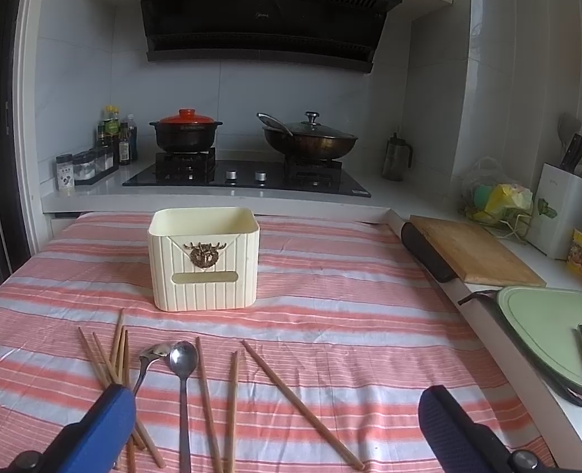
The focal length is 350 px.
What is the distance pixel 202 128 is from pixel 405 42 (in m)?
0.952

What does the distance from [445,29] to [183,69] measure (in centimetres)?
102.1

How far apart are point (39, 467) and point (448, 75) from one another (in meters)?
1.275

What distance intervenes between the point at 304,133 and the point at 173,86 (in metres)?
0.660

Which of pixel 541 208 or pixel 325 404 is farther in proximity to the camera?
pixel 541 208

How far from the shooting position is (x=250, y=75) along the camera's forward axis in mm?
1299

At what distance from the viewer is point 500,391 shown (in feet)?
1.226

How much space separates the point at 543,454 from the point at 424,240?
0.512 meters

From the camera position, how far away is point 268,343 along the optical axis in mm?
450

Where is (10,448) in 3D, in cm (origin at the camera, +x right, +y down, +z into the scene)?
(-29.6, 20.9, 21.5)

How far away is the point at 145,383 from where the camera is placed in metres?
0.351

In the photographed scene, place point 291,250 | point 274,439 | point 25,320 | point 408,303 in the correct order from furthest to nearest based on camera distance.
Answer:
point 291,250, point 408,303, point 25,320, point 274,439

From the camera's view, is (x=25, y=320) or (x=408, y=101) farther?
(x=408, y=101)

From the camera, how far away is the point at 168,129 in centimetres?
104.4

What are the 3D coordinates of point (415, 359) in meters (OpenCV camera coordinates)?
(0.177, 0.167, 0.437)

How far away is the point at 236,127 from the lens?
137.1 cm

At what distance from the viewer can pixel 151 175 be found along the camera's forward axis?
3.476 ft

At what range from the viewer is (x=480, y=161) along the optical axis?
95.9 centimetres

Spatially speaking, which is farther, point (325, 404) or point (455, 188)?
point (455, 188)

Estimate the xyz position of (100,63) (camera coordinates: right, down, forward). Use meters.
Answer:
(-0.743, -0.730, 1.108)

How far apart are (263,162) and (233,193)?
1.590 feet

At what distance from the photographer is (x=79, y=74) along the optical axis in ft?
3.139

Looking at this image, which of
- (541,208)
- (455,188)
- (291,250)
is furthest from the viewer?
(455,188)
